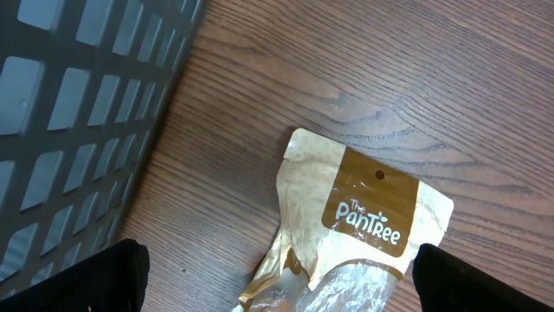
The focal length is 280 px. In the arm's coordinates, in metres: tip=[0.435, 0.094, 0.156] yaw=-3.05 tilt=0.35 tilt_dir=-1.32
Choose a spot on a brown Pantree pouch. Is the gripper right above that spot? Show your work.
Brown Pantree pouch: at (362, 212)
Spot straight below the gripper: (285, 181)
Gap right in the image ~ 0.057 m
Gap up in the image ~ -0.020 m
Image right, in the arm's axes = (cos(yaw), sin(yaw)) = (cos(-3.05), sin(-3.05)) = (-0.996, -0.091)
Image up, in the arm's axes = (-sin(yaw), cos(yaw)) = (0.091, -0.996)
Move = gap right * image right + gap up * image up = 0.057 * (-0.996, -0.091) + (-0.020) * (0.091, -0.996) = (-0.059, 0.015) m
New position = tip + move = (0.435, 0.094) + (-0.059, 0.015) = (0.376, 0.109) m
Length of the move = sqrt((-0.059)**2 + 0.015**2) = 0.061 m
Lined up (within 0.02 m)? 0.061 >= 0.02, so no
